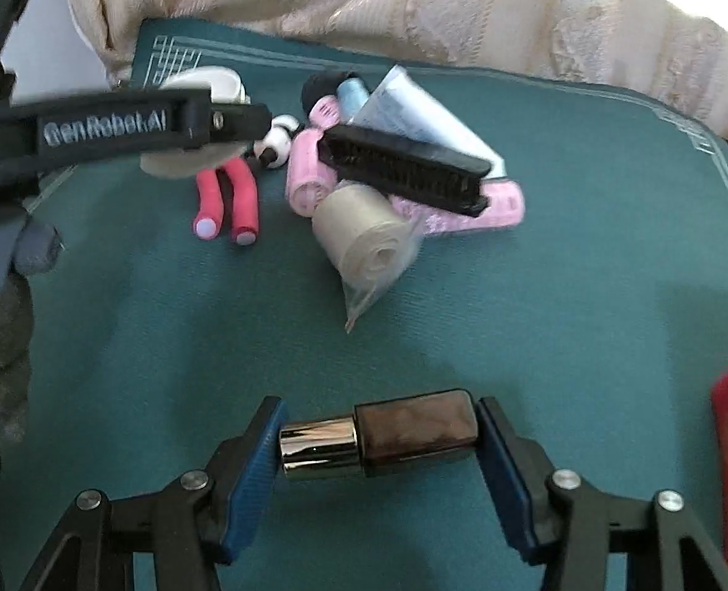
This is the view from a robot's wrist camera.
Could you estimate how far the tube at x=423, y=120 is from the camera?
Options: 4 inches | 7 inches
Answer: 7 inches
what is distance of the brush at x=404, y=169 to the camera
Options: 10 inches | 7 inches
Answer: 7 inches
What's the depth to the small bottle at x=380, y=436?
Options: 9 inches | 1 inch | 2 inches | 4 inches
Answer: 4 inches
Work out whether the surface at x=143, y=55 or the pink rollers at x=243, y=200 is the more distant one.
Options: the surface at x=143, y=55 | the pink rollers at x=243, y=200
Answer: the surface at x=143, y=55
Compared with the surface at x=125, y=323, is the surface at x=218, y=141 closer to the camera?
Options: No | Yes
Answer: Yes
How far away from the viewer does the surface at x=657, y=54 sit?
Options: 11 inches | 7 inches
Answer: 11 inches
From this vantage point, how far off is the surface at x=61, y=302?
Options: 21 inches | 13 inches | 34 inches | 8 inches
Answer: 8 inches
Need to know if the surface at x=389, y=231 is further from the camera than the surface at x=455, y=40.
Options: Yes | No
Answer: No
